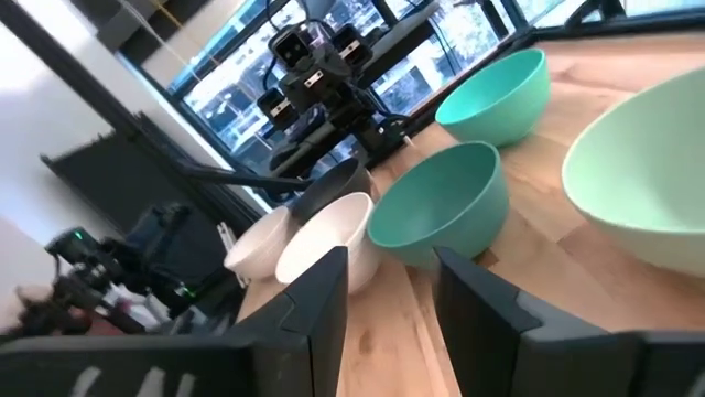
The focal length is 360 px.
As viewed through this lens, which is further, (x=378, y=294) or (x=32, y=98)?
(x=32, y=98)

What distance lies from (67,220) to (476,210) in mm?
3047

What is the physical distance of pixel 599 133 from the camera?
26.1cm

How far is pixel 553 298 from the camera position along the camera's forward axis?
271 mm

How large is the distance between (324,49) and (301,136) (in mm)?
728

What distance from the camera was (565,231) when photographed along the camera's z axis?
31.1 centimetres

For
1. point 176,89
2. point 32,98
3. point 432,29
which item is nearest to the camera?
point 432,29

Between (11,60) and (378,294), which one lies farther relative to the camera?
(11,60)

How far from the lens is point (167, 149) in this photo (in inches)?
28.89

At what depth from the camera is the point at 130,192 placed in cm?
286.4

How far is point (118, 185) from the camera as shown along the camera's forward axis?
2828mm

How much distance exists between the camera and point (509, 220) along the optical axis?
0.367 metres

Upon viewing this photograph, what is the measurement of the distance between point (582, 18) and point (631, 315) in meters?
0.539

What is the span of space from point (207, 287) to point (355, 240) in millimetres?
630

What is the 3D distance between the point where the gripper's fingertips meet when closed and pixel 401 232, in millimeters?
302

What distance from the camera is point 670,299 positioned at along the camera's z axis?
0.723 feet

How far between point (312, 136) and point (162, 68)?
289.4 centimetres

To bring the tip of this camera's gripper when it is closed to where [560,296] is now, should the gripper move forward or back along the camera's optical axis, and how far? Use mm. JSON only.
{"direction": "forward", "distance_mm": 160}

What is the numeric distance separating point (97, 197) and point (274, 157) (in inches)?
90.54

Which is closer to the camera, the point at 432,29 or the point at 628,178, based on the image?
the point at 628,178

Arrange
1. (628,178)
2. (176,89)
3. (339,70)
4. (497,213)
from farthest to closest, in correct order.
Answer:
(176,89) > (339,70) > (497,213) > (628,178)

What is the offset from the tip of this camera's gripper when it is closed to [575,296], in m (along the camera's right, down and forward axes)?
(0.148, 0.052, 0.152)

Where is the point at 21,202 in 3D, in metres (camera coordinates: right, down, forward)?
(-2.175, 0.017, 2.293)

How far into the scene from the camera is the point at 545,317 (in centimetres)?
6.4

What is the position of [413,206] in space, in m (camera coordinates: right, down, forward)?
(0.065, 0.008, 0.428)

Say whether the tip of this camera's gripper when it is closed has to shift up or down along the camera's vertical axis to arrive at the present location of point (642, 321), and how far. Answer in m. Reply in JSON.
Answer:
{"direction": "down", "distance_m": 0.057}

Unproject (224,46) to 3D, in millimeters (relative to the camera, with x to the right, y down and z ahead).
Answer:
(-1215, -1376, 3215)
